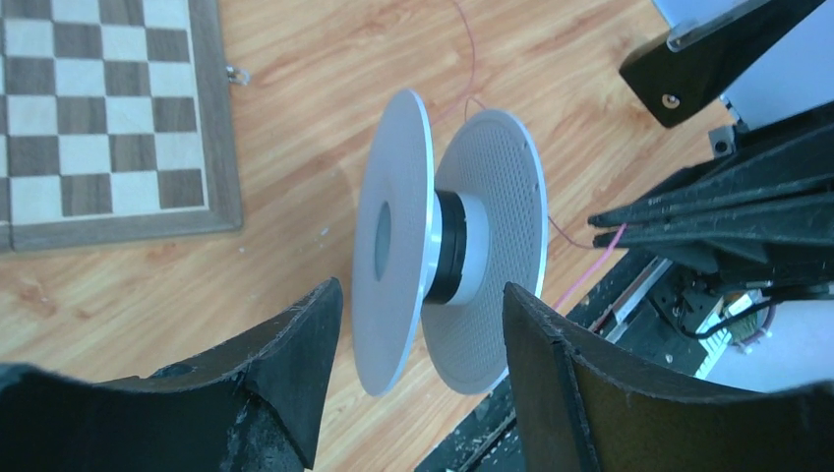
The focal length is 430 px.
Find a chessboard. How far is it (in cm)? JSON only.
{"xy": [120, 161], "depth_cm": 31.2}
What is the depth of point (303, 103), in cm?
39.6
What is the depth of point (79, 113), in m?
0.309
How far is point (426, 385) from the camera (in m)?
0.378
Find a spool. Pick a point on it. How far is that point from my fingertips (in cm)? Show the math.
Where the fingertips would meet: at (420, 290), depth ≈ 14.9 cm
Spool: at (449, 238), depth ≈ 26.1 cm
Forward = object depth - fingertip depth = 26.1 - 14.9 = 11.2 cm
Right of the fingertips ≈ 1.7 cm
Down from the fingertips ≈ -1.8 cm
Straight-line distance = √(forward² + right² + down²) = √(11.2² + 1.7² + (-1.8)²) = 11.5 cm
